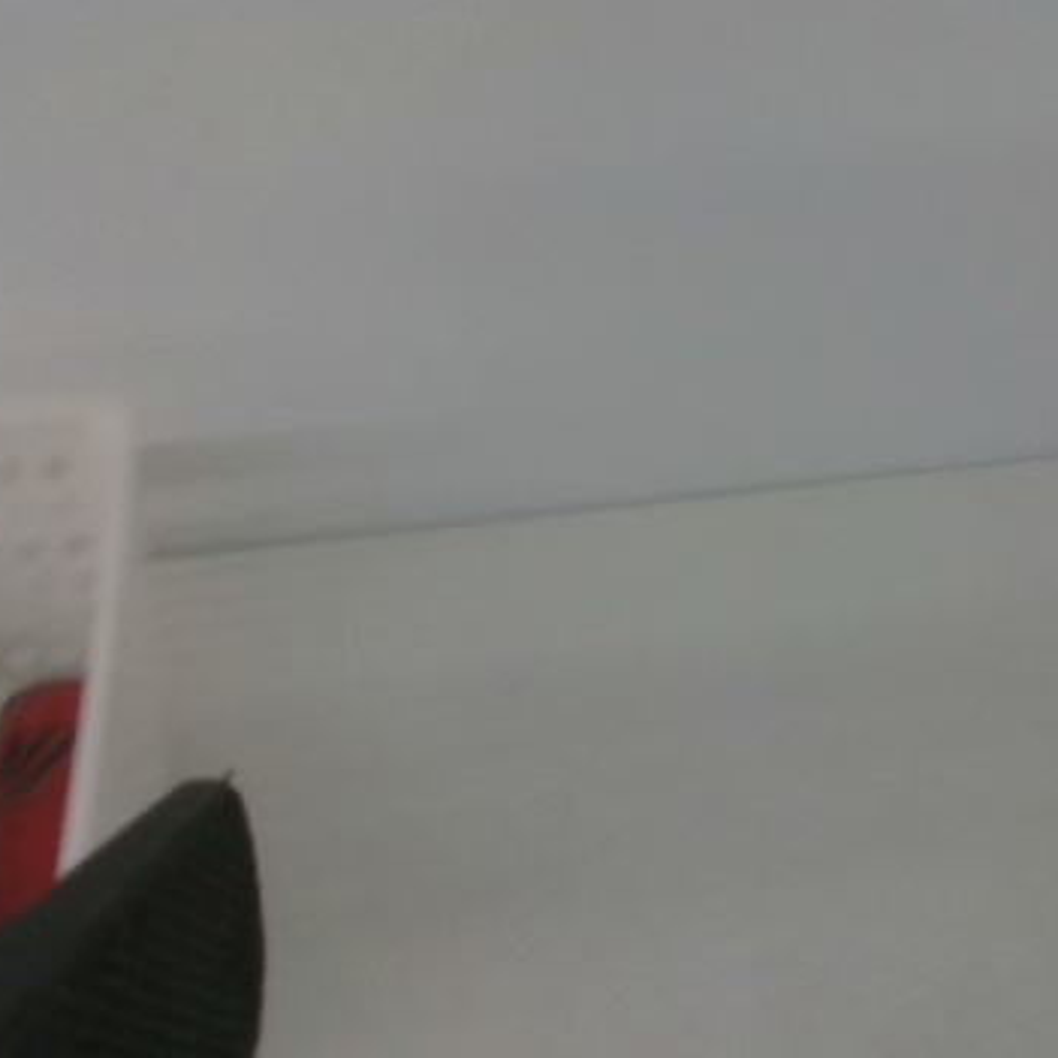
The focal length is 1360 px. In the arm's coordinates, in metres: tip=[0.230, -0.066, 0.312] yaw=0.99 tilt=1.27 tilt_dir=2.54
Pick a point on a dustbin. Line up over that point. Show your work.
Dustbin: at (73, 489)
Spot straight below the gripper: below the image
Gap right in the image ≈ -0.181 m
Gap up in the image ≈ 0.302 m
Image right, in the arm's axes = (cos(yaw), sin(yaw)) = (cos(0.99), sin(0.99)) = (0.549, 0.836)
Image up, in the arm's axes = (-sin(yaw), cos(yaw)) = (-0.836, 0.549)
Move = gap right × image right + gap up × image up = -0.181 × (0.549, 0.836) + 0.302 × (-0.836, 0.549) = (-0.352, 0.014) m
New position = tip + move = (0.230, -0.066) + (-0.352, 0.014) = (-0.122, -0.052) m
Length of the move = √((-0.352)² + 0.014²) = 0.352 m
Lined up before the move (within 0.02 m)? 0.352 ≥ 0.02, so no
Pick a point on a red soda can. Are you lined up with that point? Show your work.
Red soda can: at (37, 764)
Spot straight below the gripper: below the image
Gap right in the image ≈ -0.189 m
Gap up in the image ≈ 0.241 m
Image right, in the arm's axes = (cos(yaw), sin(yaw)) = (cos(0.99), sin(0.99)) = (0.549, 0.836)
Image up, in the arm's axes = (-sin(yaw), cos(yaw)) = (-0.836, 0.549)
Move = gap right × image right + gap up × image up = -0.189 × (0.549, 0.836) + 0.241 × (-0.836, 0.549) = (-0.305, -0.026) m
New position = tip + move = (0.230, -0.066) + (-0.305, -0.026) = (-0.075, -0.092) m
Length of the move = √((-0.305)² + (-0.026)²) = 0.306 m
Lined up (within 0.02 m)? 0.306 ≥ 0.02, so no
